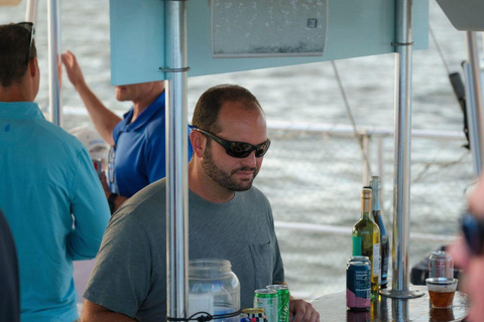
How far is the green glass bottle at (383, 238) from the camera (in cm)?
454.3
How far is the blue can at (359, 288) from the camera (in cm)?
410.9
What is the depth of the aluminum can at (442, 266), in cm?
434.8
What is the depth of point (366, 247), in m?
4.371
